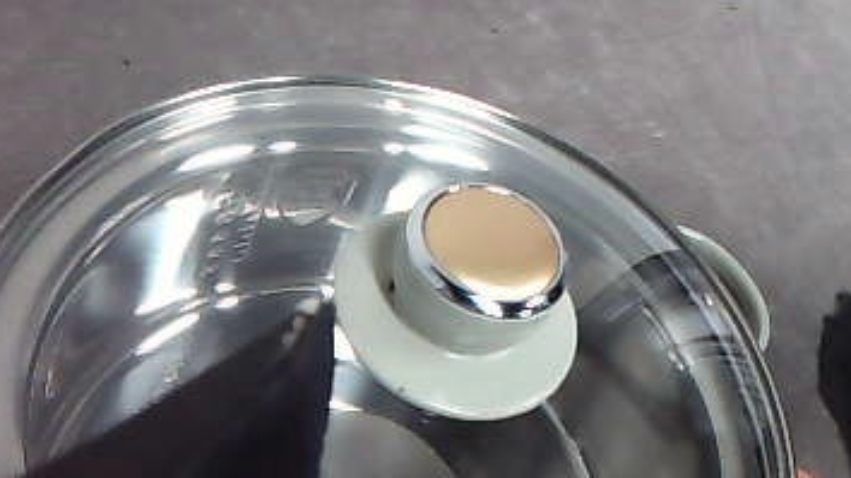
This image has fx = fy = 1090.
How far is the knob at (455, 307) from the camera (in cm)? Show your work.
True span ≈ 5.9 cm
Opposite edges: (455, 186), (455, 416)
Span in pixels = 416 - 186 = 230 px
Depth = focal length * true span / span in pixels = 1090 * 5.9 / 230 = 28.0 cm
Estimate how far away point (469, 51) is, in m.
0.67
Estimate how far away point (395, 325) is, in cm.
28.3
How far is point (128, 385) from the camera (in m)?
0.33
